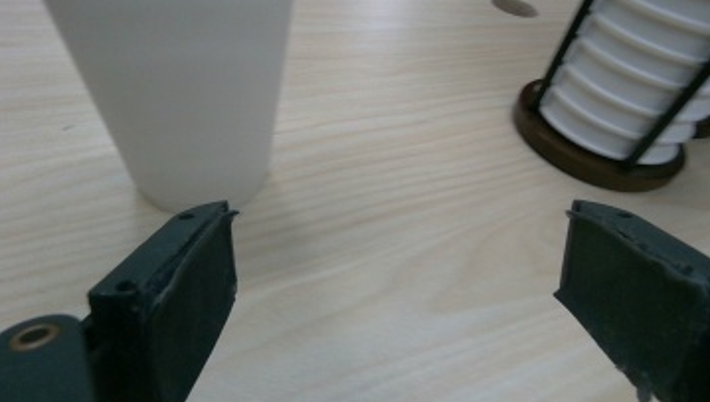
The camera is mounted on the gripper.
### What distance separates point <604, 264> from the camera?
82 mm

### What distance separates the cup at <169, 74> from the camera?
130 mm

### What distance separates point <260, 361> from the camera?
151 mm

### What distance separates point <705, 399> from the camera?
66 mm

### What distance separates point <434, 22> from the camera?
375 mm

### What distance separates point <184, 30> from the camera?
120 mm

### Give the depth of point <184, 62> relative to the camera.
128 mm

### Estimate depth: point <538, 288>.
188 mm

